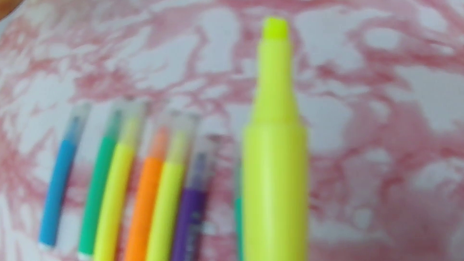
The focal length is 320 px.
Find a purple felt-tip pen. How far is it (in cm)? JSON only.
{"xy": [192, 206], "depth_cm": 19.5}
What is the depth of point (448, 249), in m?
0.174
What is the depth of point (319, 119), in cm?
21.7
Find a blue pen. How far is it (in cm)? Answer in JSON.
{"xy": [72, 136], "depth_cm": 23.7}
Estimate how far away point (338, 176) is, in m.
0.201
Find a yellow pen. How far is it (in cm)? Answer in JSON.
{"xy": [275, 156], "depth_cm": 7.5}
